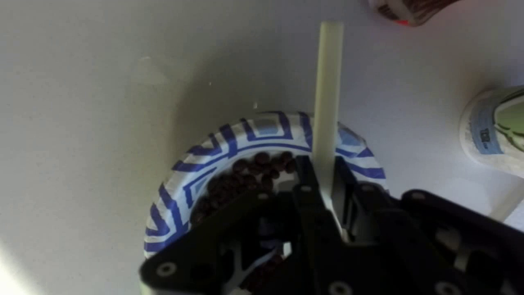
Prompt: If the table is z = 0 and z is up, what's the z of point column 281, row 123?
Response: 3.7 centimeters

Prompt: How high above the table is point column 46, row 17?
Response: 0.0 centimeters

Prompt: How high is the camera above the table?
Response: 19.2 centimeters

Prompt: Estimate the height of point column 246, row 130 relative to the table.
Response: 3.6 centimeters

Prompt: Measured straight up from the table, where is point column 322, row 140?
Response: 5.3 centimeters

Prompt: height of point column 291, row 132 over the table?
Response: 3.8 centimeters

